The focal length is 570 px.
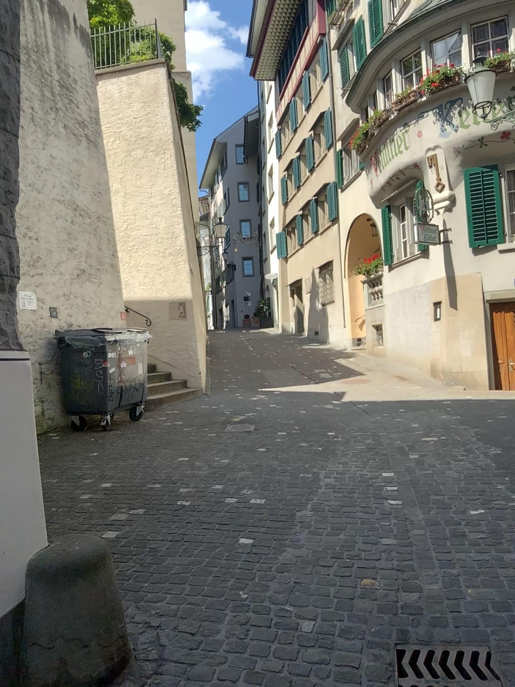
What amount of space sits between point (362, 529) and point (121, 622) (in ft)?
5.97

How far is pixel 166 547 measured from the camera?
10.9 ft

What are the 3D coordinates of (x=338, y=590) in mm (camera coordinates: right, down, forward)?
(384, 1203, 2764)

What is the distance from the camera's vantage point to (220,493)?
14.4ft

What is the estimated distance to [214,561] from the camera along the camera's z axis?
313cm

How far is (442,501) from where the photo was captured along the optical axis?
4.00 metres

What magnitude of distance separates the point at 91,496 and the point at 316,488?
1.73m

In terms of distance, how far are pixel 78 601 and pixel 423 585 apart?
5.40ft

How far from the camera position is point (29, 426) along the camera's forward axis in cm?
218

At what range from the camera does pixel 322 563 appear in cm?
307

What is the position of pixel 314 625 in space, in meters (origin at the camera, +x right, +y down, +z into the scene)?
(0.24, 1.22, 2.45)

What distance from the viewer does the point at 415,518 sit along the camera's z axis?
371 centimetres

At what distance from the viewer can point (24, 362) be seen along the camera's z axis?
2146 mm

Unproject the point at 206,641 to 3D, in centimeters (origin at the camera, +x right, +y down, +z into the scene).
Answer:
(-21, 123, 234)

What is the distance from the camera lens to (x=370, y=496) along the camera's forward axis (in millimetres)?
4207
